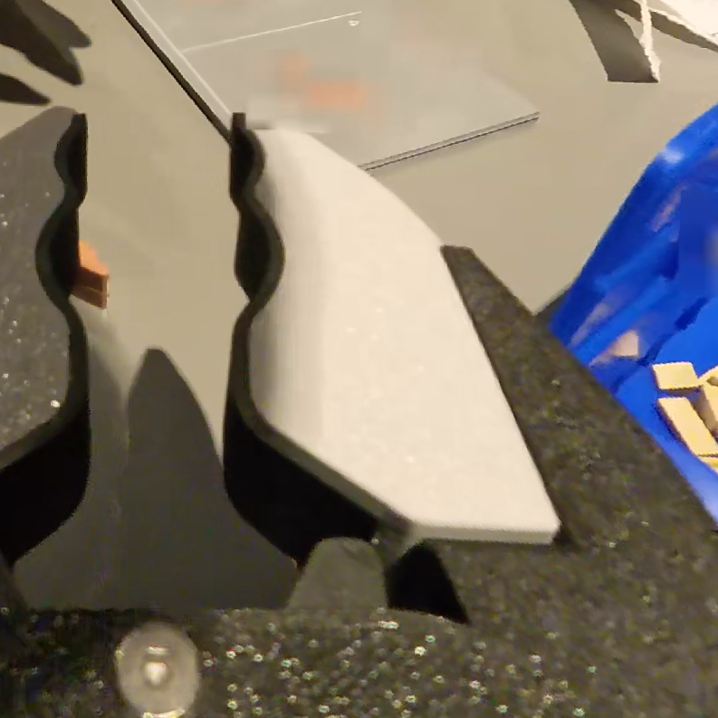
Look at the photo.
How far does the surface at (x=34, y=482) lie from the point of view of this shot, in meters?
0.070 m
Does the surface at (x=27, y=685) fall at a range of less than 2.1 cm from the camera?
no
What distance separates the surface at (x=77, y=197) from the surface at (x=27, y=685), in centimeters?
7.9 cm
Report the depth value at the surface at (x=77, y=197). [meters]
0.111 m
